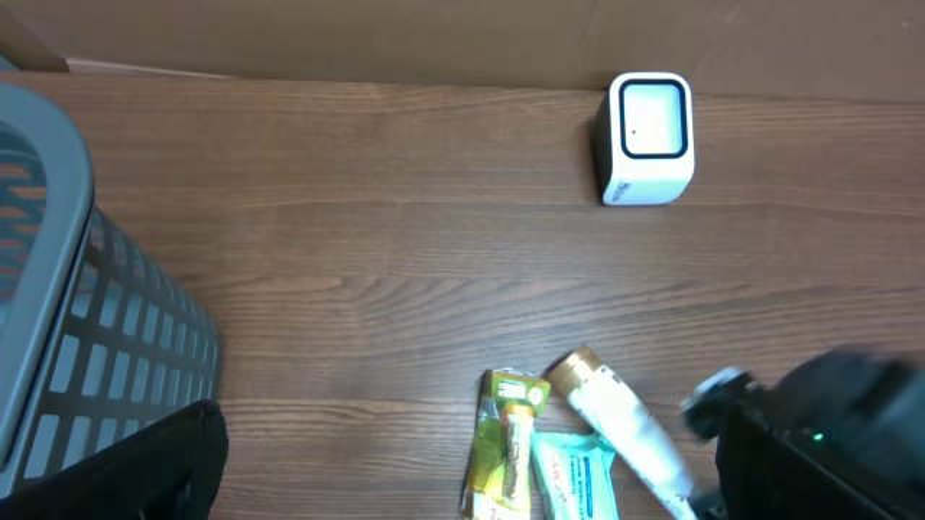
Shift needed to aim at the teal wipes packet at pixel (x=573, y=457), excluding any forward motion? Answer in a sentence.
Lining up the fingers on the teal wipes packet at pixel (x=573, y=457) means moving them 9.5 centimetres to the right and 26.7 centimetres down.
Does the green snack packet at pixel (x=515, y=392) appear on the left or right relative to the tool tip? Answer in a sentence.
The side of the gripper that the green snack packet at pixel (x=515, y=392) is on is the right.
Give me the side offset to the grey basket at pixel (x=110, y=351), measured from the fingertips. Answer in a sentence.
The TCP must translate sideways to align with the grey basket, by 19.6 centimetres to the left.
would 13 centimetres of forward travel leave the gripper short of the teal wipes packet at pixel (x=573, y=457)
Yep.
